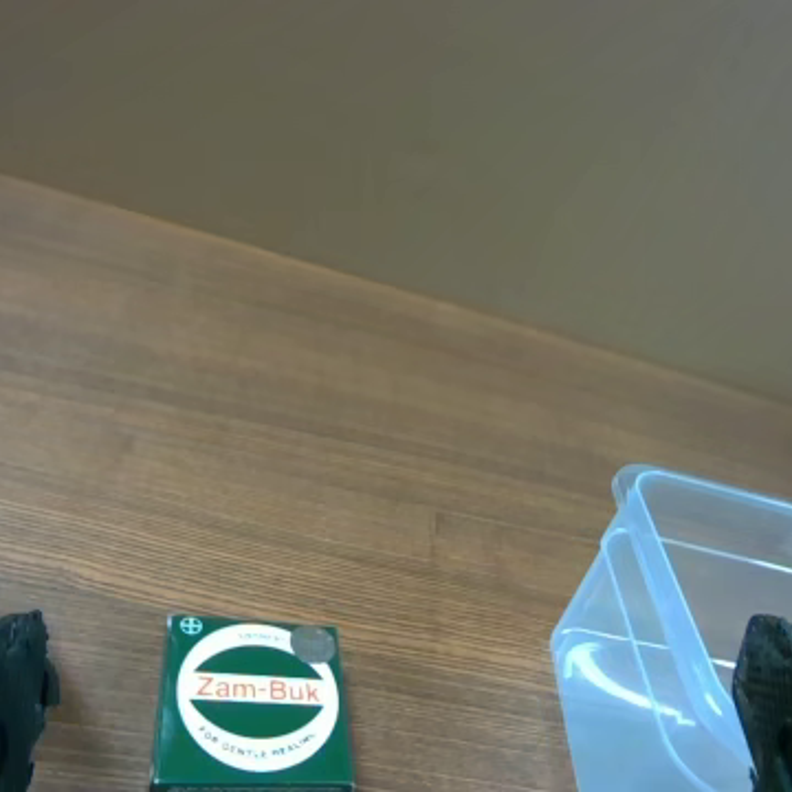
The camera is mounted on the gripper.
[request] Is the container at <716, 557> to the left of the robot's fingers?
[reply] No.
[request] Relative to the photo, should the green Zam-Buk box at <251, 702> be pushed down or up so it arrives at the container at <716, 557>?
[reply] Up.
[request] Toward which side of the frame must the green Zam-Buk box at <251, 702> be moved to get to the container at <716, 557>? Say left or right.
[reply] Right.
